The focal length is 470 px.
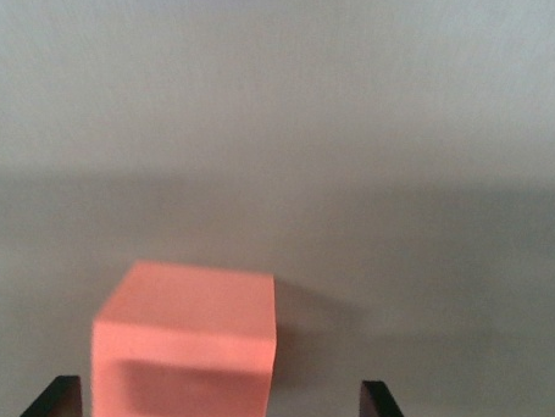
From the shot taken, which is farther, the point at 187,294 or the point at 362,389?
the point at 187,294

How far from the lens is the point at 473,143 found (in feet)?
0.644

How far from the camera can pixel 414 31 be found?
186 mm

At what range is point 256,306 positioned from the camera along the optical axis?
0.175m

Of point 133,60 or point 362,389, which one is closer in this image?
point 362,389

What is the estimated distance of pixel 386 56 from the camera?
0.187 meters

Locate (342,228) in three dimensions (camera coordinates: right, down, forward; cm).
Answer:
(2.7, 0.9, 20.2)

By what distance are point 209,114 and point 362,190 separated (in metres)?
0.070

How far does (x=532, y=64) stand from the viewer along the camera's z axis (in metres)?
0.190

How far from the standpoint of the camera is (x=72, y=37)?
18.3 centimetres

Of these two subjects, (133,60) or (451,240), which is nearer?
(133,60)

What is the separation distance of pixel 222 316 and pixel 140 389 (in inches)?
1.43

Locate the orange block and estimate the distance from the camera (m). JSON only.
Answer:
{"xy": [183, 367], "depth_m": 0.152}

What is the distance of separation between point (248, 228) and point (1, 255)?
0.364 ft

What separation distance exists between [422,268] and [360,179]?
0.160ft

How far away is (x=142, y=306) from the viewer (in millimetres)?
163

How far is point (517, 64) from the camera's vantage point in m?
0.190

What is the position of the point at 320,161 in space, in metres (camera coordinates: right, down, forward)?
(0.017, -0.019, 0.195)
